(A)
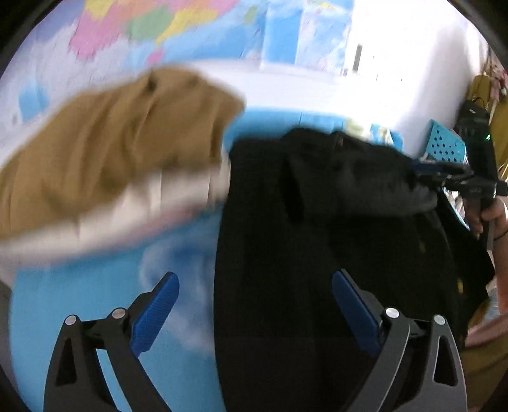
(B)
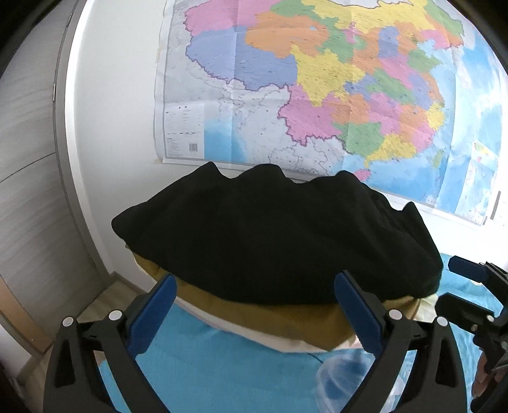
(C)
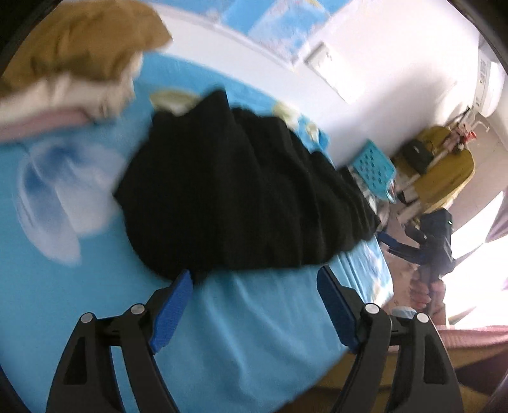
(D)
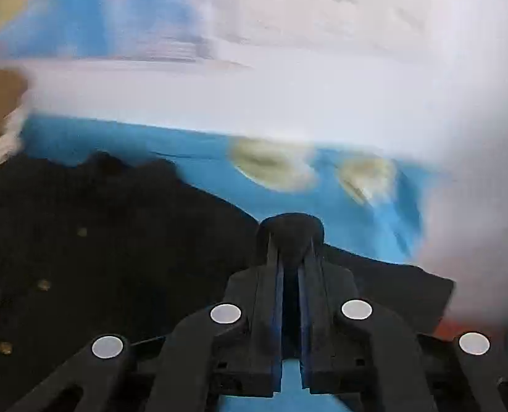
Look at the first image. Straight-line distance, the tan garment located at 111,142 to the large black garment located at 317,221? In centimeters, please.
22.8 cm

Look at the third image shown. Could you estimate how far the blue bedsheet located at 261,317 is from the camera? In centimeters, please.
16.9 cm

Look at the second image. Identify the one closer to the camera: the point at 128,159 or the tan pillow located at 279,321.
the tan pillow located at 279,321

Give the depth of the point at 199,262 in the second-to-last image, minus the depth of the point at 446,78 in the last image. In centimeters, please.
-24.3 cm

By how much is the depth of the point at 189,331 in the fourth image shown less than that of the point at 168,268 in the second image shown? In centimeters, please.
14.2 cm

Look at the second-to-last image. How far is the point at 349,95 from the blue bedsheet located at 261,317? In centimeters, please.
68.4 cm

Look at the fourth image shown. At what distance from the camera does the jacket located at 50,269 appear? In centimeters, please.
36.7 cm

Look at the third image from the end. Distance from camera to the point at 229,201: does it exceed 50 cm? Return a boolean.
false

